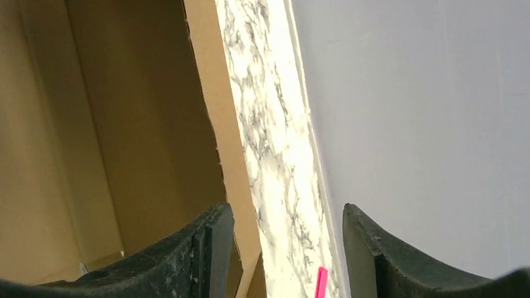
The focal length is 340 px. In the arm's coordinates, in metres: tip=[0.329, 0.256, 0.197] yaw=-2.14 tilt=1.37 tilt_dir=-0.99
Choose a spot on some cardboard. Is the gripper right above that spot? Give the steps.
Cardboard: pixel (95, 172)
Going straight down, the gripper lands at: (57, 225)
Offset right in the picture ≈ 0.020 m
Offset up in the picture ≈ 0.041 m
Picture right, in the arm's axes = (cos(yaw), sin(yaw)) = (cos(-2.14), sin(-2.14)) = (-0.539, -0.842)
Picture up, in the arm's axes = (-sin(yaw), cos(yaw)) = (0.842, -0.539)
Move = offset right · picture right + offset up · picture up = 0.020 · (-0.539, -0.842) + 0.041 · (0.842, -0.539) = (0.024, -0.039) m
Goal = tip + move = (0.329, 0.256) + (0.024, -0.039) = (0.353, 0.217) m
Distance to move = √(0.024² + (-0.039)²) = 0.046 m
Lined up (within 0.02 m)? 0.046 ≥ 0.02, so no
